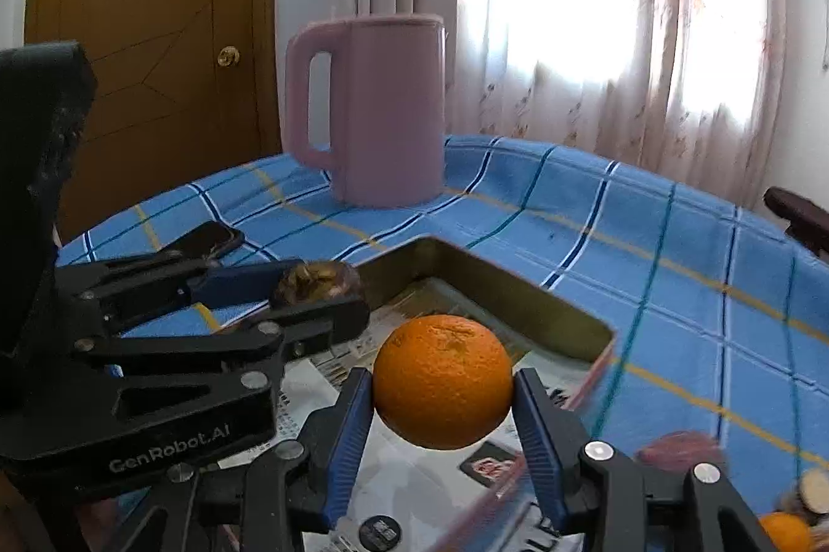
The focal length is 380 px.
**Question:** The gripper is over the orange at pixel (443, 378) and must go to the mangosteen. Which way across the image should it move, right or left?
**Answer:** left

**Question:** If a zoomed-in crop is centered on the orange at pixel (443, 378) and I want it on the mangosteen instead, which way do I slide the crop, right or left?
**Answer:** left

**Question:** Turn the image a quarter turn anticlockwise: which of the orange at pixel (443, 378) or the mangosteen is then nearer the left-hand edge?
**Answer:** the mangosteen

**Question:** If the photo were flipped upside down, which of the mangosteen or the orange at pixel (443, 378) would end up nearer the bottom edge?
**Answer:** the mangosteen

